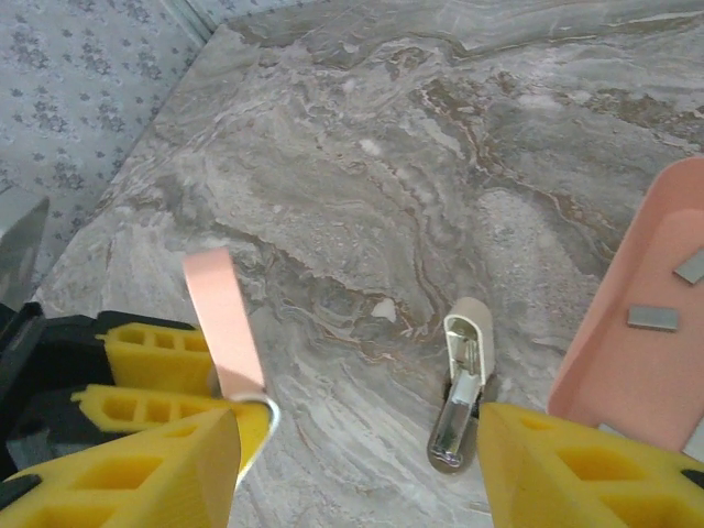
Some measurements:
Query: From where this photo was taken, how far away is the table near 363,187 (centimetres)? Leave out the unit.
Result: 40.8
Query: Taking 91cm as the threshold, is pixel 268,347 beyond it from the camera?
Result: Nope.
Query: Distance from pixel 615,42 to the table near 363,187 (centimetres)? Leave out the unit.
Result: 24.4
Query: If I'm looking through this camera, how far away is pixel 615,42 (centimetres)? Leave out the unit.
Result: 35.6
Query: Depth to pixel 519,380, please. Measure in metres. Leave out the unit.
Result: 0.269
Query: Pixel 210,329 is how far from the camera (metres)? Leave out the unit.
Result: 0.143
